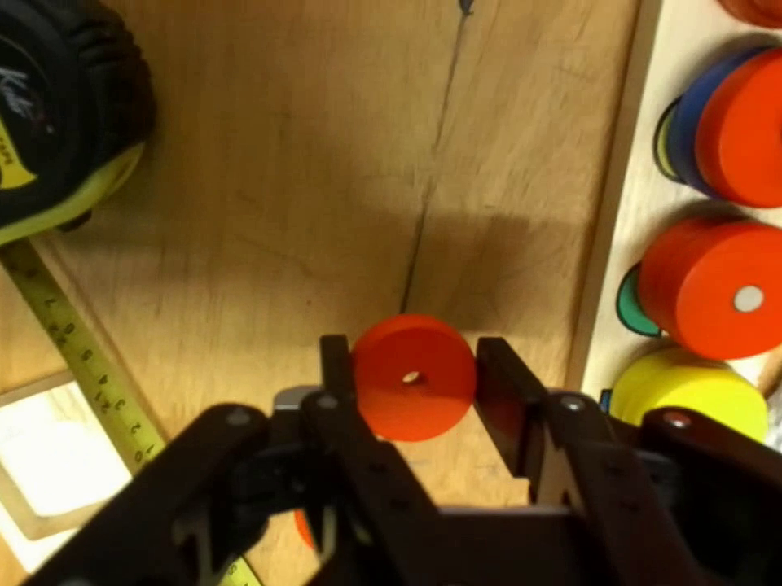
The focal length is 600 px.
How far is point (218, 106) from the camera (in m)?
0.167
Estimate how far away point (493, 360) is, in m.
0.155
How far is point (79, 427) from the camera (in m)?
0.201
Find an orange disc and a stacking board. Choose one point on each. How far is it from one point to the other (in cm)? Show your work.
Orange disc: at (418, 406), depth: about 16.3 cm
Stacking board: at (646, 207), depth: about 16.7 cm
Offset across the image: about 8.5 cm
Depth offset = 16.7 - 16.3 = 0.4 cm
Straight-line distance = sqrt(offset across the image^2 + depth offset^2) = sqrt(8.5^2 + 0.4^2) = 8.5 cm
